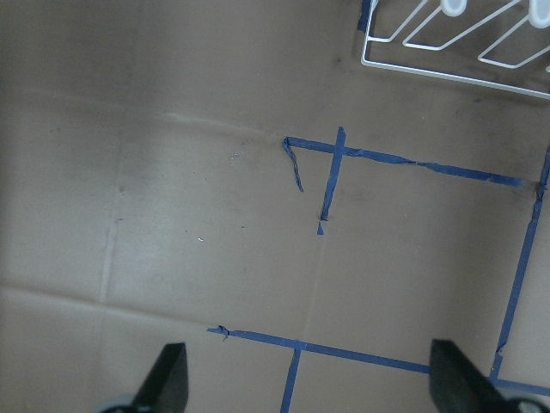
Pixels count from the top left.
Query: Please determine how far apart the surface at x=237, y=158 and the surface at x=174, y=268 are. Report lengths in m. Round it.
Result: Approx. 0.15 m
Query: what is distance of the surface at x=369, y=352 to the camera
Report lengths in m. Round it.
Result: Approx. 0.49 m
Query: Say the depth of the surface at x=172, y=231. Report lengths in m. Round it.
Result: Approx. 0.48 m
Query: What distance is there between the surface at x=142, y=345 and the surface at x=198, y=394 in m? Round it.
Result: Approx. 0.09 m
